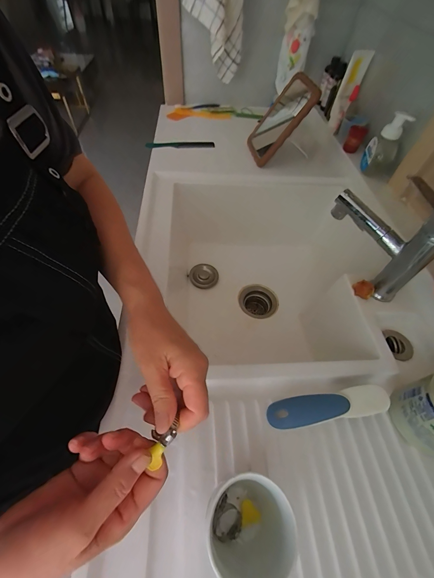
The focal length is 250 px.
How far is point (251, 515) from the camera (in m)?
0.282
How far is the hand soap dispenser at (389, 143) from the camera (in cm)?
61.4
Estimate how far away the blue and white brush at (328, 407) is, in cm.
35.5
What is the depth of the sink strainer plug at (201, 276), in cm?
73.5
